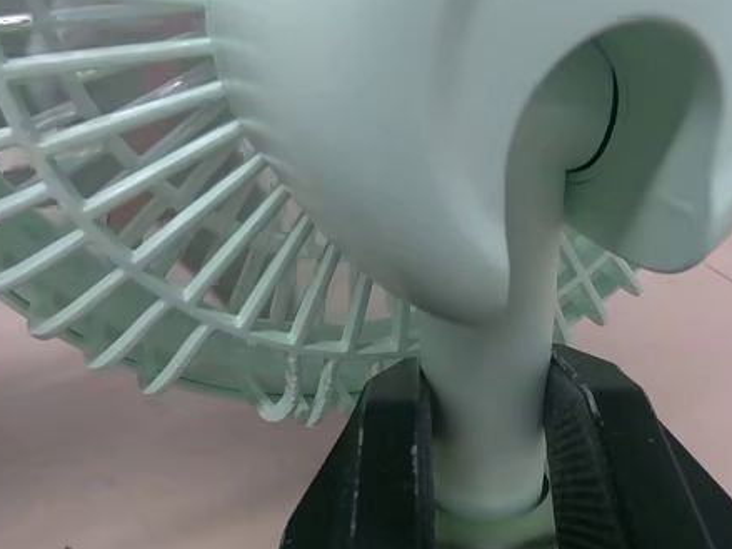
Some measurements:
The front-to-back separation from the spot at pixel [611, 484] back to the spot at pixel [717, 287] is 25.0 centimetres.
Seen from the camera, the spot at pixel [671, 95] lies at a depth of 5.8 centimetres.
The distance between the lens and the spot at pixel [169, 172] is 7.5 centimetres.
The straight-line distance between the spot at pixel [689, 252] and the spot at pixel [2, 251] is 7.3 centimetres.
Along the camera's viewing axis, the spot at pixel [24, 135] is 7.1 centimetres out.
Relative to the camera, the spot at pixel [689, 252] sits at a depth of 6.2 centimetres.
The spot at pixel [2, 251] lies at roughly 7.7 centimetres from the camera.
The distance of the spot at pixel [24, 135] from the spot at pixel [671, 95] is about 6.3 centimetres.
